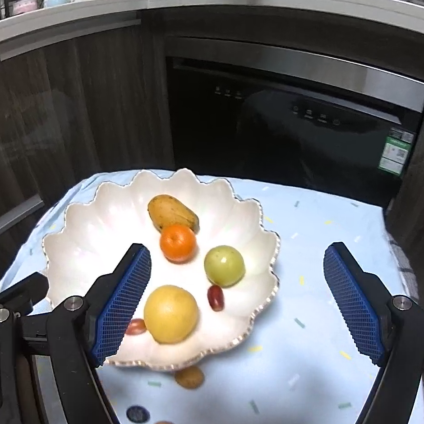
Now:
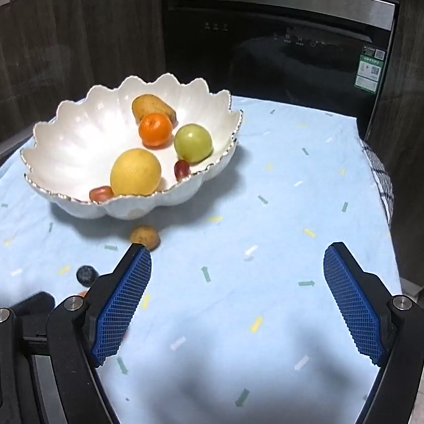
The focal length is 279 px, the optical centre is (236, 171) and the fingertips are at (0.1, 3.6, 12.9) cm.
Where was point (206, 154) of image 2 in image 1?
[239, 277]
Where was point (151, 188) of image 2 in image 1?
[189, 330]
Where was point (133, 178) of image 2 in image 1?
[172, 326]
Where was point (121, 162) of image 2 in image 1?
[156, 303]
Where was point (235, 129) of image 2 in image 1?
[273, 257]
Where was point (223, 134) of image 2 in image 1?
[256, 252]
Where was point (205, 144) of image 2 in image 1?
[237, 268]
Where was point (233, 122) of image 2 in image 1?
[268, 244]
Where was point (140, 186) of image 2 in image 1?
[179, 332]
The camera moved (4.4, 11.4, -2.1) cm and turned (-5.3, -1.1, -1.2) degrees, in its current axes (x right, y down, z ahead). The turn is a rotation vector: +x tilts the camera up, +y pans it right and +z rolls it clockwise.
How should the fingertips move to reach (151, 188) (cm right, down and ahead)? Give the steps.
Match in image 1: (189, 330)
Lens distortion: too large to triangulate
Depth by eye: about 27.8 cm
Right of the camera: about -8.8 cm
Down from the camera: about 1.7 cm
From the fingertips = (right, down, depth) - fingertips = (-8.8, 1.7, 27.8) - (0.1, 3.6, 12.9) = (-8.9, -1.9, 14.9) cm
If I closed now, would that point be between the fingertips? no
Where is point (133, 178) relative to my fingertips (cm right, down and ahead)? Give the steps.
Match in image 1: (172, 326)
Lens distortion: too large to triangulate
Depth by eye: about 26.5 cm
Right of the camera: about -10.3 cm
Down from the camera: about 0.6 cm
From the fingertips = (right, down, depth) - fingertips = (-10.3, 0.6, 26.5) - (0.1, 3.6, 12.9) = (-10.4, -3.0, 13.6) cm
If I closed now, would that point be between the fingertips? no
